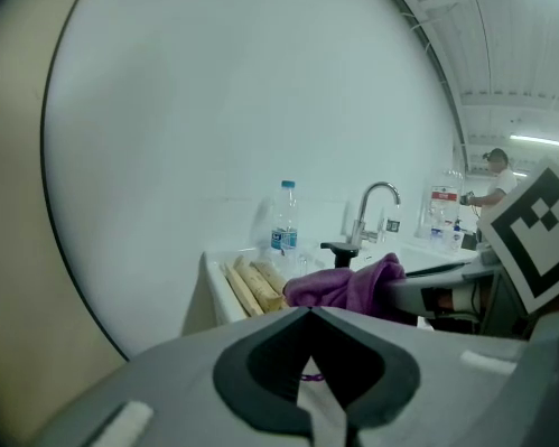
the dispenser at pixel (343, 252) depth (metres): 0.188
the spot at pixel (327, 174) to the dispenser at pixel (343, 252) dist (metres): 0.411
the spot at pixel (327, 174) z-depth (metres): 0.536
nearer to lens (the spot at pixel (431, 202) / the spot at pixel (191, 91)): spot at pixel (191, 91)
